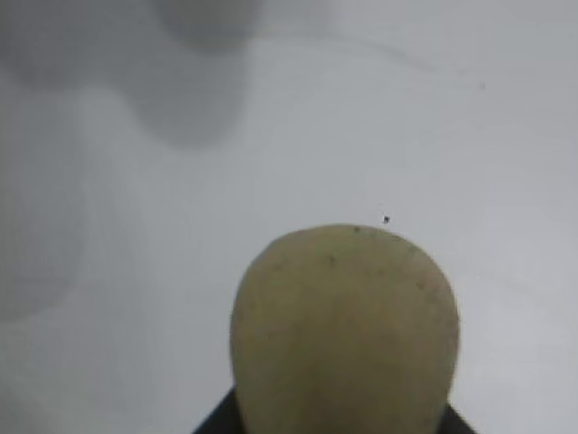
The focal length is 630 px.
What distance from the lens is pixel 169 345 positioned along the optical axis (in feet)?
0.839

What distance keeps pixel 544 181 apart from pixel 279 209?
0.101 m

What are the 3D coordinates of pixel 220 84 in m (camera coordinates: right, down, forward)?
(-0.024, -0.048, 0.231)

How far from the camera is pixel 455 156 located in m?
0.234

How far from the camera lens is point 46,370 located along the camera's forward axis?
0.852ft

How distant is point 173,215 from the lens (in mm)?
243

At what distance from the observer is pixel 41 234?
24.6cm

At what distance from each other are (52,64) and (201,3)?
0.057 metres

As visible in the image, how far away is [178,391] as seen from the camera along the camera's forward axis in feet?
0.854

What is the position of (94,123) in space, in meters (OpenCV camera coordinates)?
(-0.070, -0.034, 0.236)

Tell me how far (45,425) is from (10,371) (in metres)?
0.027

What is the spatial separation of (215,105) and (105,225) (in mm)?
62

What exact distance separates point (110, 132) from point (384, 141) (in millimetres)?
100

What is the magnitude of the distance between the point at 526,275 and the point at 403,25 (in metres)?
0.107

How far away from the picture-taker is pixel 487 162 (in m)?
0.234

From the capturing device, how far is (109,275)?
0.250 meters

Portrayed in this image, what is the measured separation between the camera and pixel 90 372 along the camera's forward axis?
0.851 ft

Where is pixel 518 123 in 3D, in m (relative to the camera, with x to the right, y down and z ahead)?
(0.085, -0.035, 0.231)
